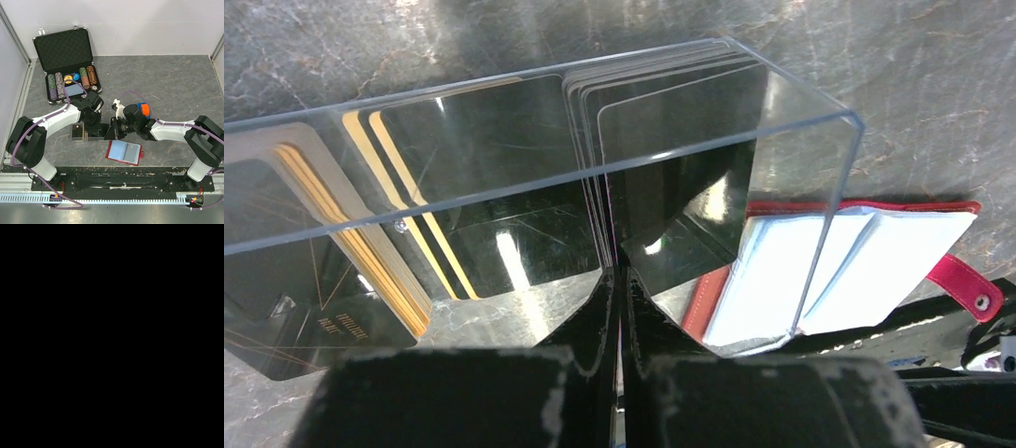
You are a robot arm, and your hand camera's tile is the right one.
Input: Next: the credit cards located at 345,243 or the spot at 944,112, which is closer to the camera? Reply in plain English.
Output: The nearer one is the credit cards located at 345,243.
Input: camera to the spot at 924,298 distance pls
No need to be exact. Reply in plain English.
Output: Maybe 13 inches.
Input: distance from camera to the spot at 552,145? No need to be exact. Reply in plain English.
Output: Maybe 5 inches.
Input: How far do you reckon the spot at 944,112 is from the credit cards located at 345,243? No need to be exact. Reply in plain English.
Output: approx 10 inches
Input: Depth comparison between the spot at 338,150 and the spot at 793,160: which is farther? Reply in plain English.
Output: The spot at 793,160 is the farther one.
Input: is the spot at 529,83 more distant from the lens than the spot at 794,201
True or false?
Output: False.
